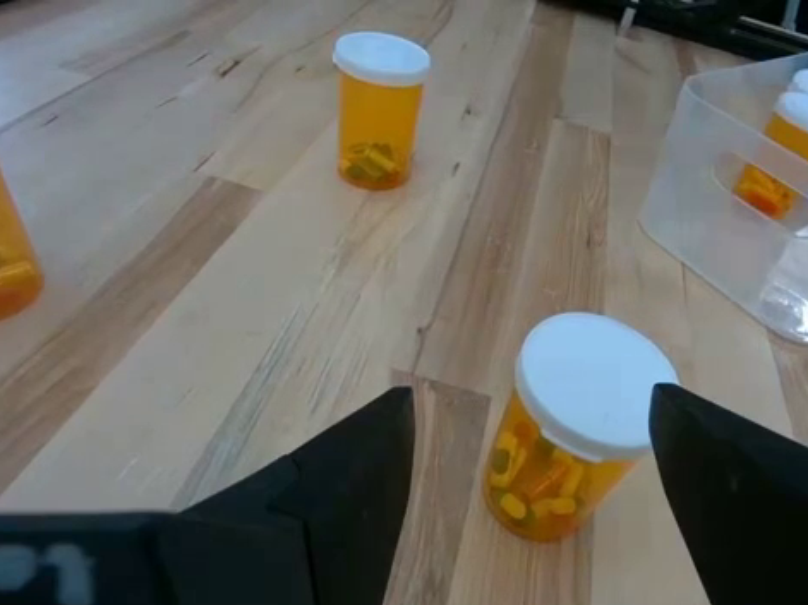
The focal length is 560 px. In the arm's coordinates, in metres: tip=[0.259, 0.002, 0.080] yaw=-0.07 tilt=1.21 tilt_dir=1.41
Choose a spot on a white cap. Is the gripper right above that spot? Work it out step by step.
White cap: pixel (592, 367)
Going straight down, the gripper lands at: (451, 598)
Error right in the image ≈ 0.024 m
Error up in the image ≈ 0.037 m
Image right, in the arm's axes = (cos(yaw), sin(yaw)) = (cos(-0.07), sin(-0.07)) = (0.998, -0.070)
Image up, in the arm's axes = (-sin(yaw), cos(yaw)) = (0.070, 0.998)
Move = error right × image right + error up × image up = 0.024 × (0.998, -0.070) + 0.037 × (0.070, 0.998) = (0.027, 0.035) m
Goal = tip + move = (0.259, 0.002) + (0.027, 0.035) = (0.286, 0.037) m
Distance to move = √(0.027² + 0.035²) = 0.044 m
Lined up (within 0.02 m)? 0.044 ≥ 0.02, so no
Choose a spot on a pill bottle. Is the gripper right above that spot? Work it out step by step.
Pill bottle: pixel (573, 439)
Going straight down, the gripper lands at: (451, 598)
Error right in the image ≈ 0.018 m
Error up in the image ≈ 0.015 m
Image right, in the arm's axes = (cos(yaw), sin(yaw)) = (cos(-0.07), sin(-0.07)) = (0.998, -0.070)
Image up, in the arm's axes = (-sin(yaw), cos(yaw)) = (0.070, 0.998)
Move = error right × image right + error up × image up = 0.018 × (0.998, -0.070) + 0.015 × (0.070, 0.998) = (0.019, 0.014) m
Goal = tip + move = (0.259, 0.002) + (0.019, 0.014) = (0.278, 0.016) m
Distance to move = √(0.019² + 0.014²) = 0.024 m
Lined up (within 0.02 m)? 0.024 ≥ 0.02, so no
